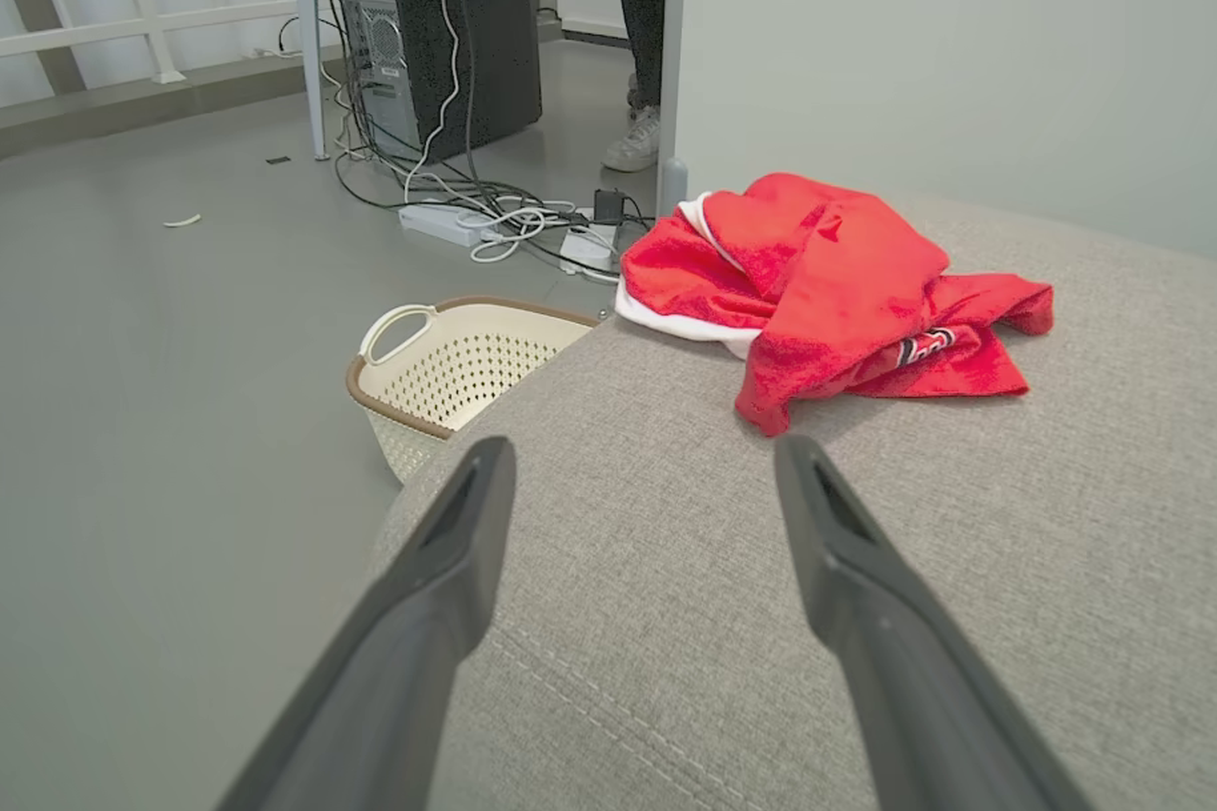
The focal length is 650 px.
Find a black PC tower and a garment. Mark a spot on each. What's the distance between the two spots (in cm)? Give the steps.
Black PC tower: at (390, 1), depth ≈ 135.8 cm
Garment: at (816, 330), depth ≈ 24.3 cm
Offset across the image ≈ 105.0 cm
Depth offset = 135.8 - 24.3 = 111.5 cm
Straight-line distance = √(offset across the image² + depth offset²) = √(105.0² + 111.5²) = 153.2 cm
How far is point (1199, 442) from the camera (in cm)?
25.0
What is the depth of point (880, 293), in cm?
25.2
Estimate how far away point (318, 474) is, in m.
0.78
